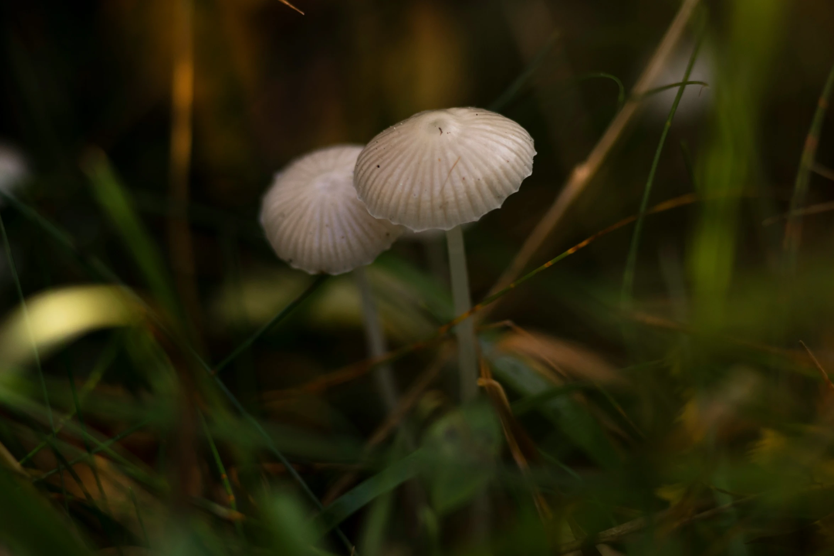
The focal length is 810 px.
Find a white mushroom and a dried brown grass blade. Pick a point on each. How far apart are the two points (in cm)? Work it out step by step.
White mushroom: at (446, 186), depth ≈ 8.8 cm
Dried brown grass blade: at (513, 435), depth ≈ 9.5 cm
Offset in the image plane ≈ 3.0 cm
Depth offset = 9.5 - 8.8 = 0.7 cm
Distance = √(offset in the image plane² + depth offset²) = √(3.0² + 0.7²) = 3.1 cm
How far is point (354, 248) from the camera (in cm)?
10.0
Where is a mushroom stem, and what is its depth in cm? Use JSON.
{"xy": [460, 309], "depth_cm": 10.7}
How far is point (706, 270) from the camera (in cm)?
11.1
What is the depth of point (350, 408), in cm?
14.5
